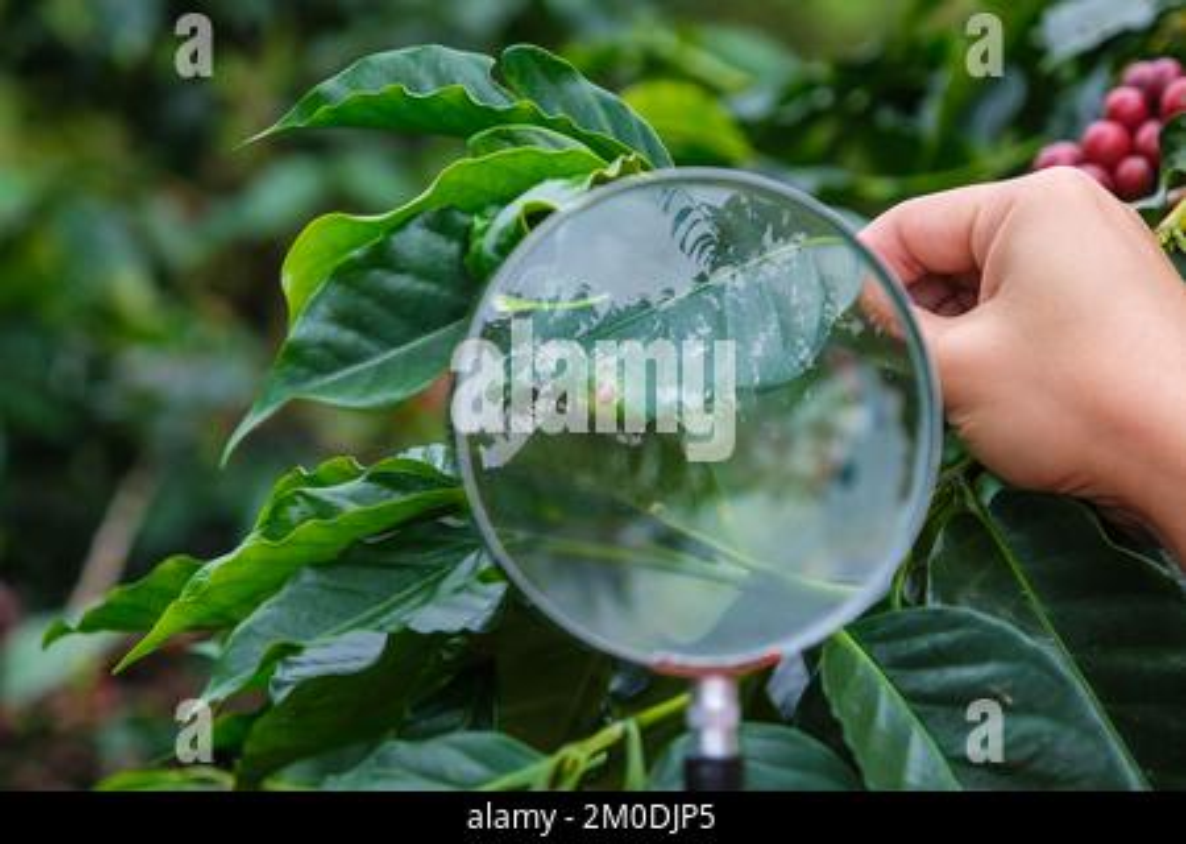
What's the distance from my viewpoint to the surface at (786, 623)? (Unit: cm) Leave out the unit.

56.8

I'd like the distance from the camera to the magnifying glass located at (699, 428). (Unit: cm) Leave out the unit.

59.4

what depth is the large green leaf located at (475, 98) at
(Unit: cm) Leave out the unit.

67.0

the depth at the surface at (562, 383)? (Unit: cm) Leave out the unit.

59.4

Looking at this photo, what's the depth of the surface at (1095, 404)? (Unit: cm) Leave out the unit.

62.7

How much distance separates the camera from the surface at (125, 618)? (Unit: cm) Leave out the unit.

69.1

